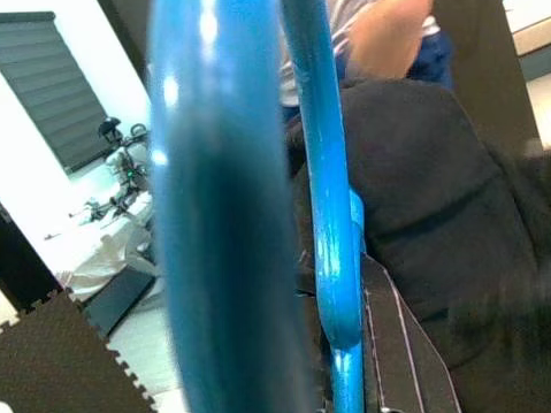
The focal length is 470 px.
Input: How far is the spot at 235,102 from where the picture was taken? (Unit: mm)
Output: about 78 mm
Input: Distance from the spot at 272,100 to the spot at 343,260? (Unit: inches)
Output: about 1.2 in
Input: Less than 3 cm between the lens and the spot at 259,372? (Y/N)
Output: N
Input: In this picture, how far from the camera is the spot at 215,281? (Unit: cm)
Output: about 7.9 cm
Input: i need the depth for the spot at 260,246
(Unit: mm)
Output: about 79 mm
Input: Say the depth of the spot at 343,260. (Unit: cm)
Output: about 7.4 cm
